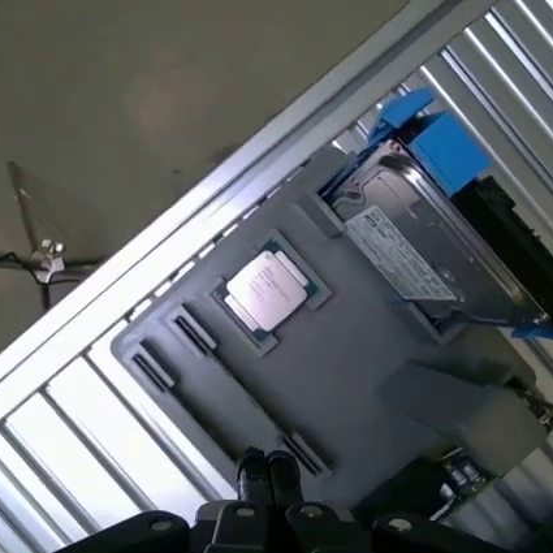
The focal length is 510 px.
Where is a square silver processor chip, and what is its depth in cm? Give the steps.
Location: (267, 292)
Edges: (238, 317), (295, 265)
Size in the image = √((295 − 238)² + (317 − 265)²) = 77 px
True size ≈ 4.9 cm
Distance from the camera = focal length × true size / size in the image = 510 × 4.9 / 77 = 32.5 cm
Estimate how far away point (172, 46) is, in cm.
120.5
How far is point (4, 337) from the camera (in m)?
1.209
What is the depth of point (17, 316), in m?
1.208
